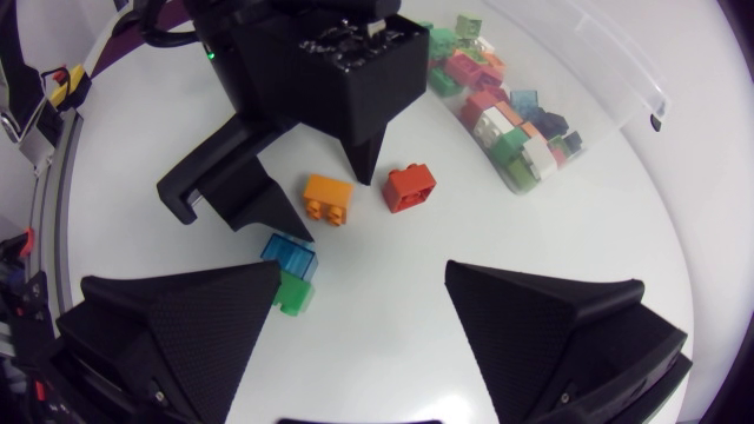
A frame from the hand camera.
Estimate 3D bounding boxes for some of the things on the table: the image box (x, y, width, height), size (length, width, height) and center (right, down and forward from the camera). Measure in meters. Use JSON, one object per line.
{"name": "orange toy brick", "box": [303, 174, 50, 52], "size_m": [0.031, 0.025, 0.031], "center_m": [-0.036, -0.006, 0.195]}
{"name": "orange toy brick", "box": [383, 164, 53, 49], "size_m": [0.034, 0.022, 0.032], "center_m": [0.023, -0.016, 0.207]}

